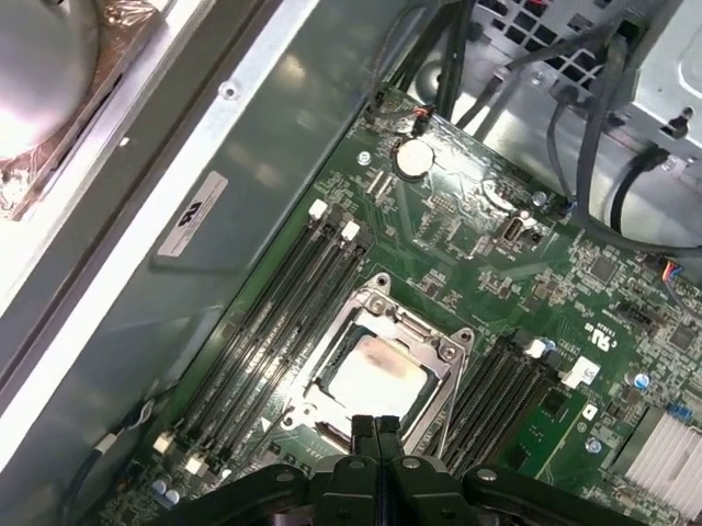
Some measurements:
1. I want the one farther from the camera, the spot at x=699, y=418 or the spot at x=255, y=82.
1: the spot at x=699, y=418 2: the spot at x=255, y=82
1
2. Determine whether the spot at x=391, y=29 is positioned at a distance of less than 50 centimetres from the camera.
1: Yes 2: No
1
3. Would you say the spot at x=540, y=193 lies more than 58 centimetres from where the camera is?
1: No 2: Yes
1
